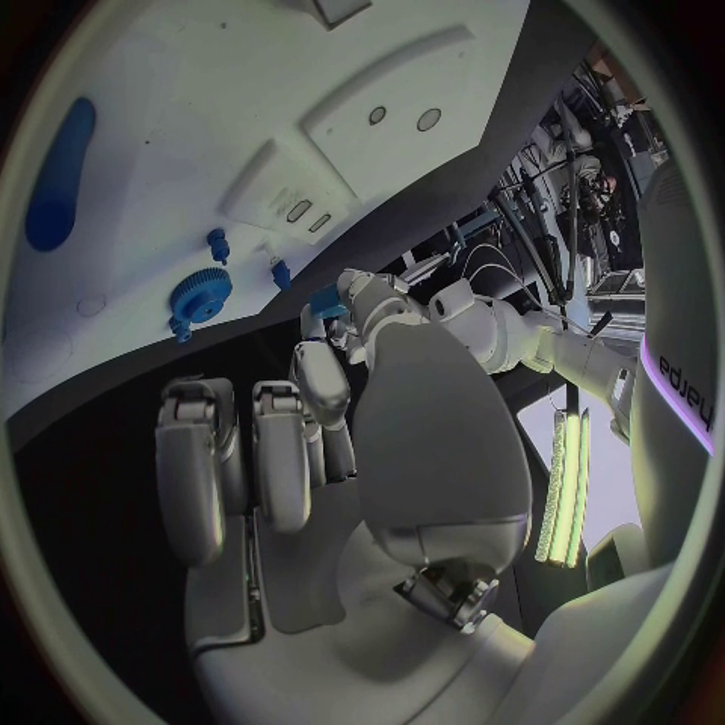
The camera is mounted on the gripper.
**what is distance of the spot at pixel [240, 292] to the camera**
0.224 m

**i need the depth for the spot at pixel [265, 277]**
0.231 m

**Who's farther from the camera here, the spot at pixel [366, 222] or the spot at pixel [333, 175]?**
the spot at pixel [366, 222]

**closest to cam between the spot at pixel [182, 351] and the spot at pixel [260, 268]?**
the spot at pixel [260, 268]

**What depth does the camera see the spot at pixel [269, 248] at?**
0.171 m

